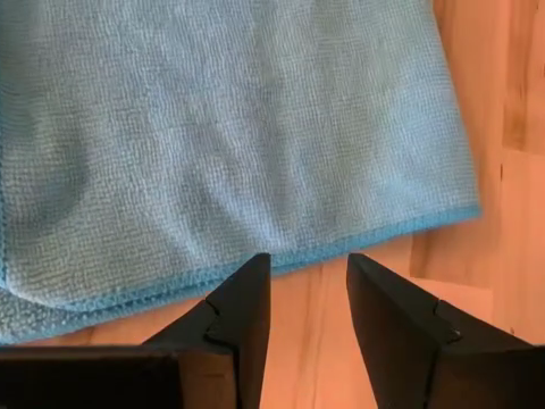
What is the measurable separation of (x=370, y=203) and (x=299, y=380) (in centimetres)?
7.9

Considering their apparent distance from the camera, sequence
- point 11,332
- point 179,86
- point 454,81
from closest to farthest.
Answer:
point 11,332, point 179,86, point 454,81

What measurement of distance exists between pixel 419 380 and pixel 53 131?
0.14 m

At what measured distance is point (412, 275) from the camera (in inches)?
6.35

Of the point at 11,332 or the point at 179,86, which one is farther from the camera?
the point at 179,86

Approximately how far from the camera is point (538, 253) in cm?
17.6

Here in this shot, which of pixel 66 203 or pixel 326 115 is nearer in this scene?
pixel 66 203

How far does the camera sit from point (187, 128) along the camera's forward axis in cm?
15.0

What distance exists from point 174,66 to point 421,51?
0.12 meters

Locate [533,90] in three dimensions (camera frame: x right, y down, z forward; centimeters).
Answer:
(13.6, -6.0, 18.8)

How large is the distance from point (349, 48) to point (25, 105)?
5.37 inches

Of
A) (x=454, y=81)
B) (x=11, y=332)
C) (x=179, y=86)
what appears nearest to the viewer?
(x=11, y=332)

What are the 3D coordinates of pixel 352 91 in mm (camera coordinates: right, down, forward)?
(37, -51, 167)

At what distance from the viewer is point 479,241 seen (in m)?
0.17

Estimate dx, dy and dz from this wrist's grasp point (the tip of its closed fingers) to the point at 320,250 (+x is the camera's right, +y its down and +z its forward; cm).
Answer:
(0.8, -0.1, 4.4)

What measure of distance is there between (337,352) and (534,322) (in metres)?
0.10

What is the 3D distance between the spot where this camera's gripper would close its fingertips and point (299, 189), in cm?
5.4

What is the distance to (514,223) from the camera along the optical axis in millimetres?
175

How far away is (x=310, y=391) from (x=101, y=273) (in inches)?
3.68

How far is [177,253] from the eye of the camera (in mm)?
143

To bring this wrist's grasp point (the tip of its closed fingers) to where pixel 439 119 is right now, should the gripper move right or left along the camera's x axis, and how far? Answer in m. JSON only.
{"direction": "right", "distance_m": 0.066}

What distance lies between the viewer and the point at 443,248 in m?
0.17

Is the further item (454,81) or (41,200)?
(454,81)

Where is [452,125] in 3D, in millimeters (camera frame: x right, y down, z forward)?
(85, -37, 171)

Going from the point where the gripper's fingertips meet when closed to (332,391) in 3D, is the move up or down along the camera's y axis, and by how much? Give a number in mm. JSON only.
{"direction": "down", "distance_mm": 56}

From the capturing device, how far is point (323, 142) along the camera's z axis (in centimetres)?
16.1

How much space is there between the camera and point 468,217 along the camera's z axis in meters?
0.16
